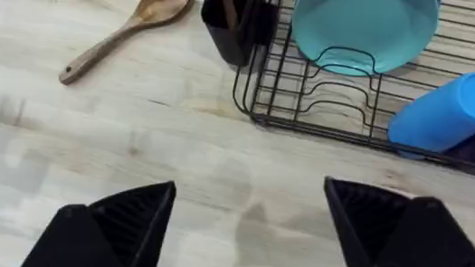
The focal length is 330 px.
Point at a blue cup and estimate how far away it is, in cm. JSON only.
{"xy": [445, 114], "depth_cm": 34.4}
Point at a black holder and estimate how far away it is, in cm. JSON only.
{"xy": [237, 33], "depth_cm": 39.5}
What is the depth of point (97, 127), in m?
0.517
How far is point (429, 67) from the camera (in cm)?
50.5
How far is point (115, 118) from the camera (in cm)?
51.8
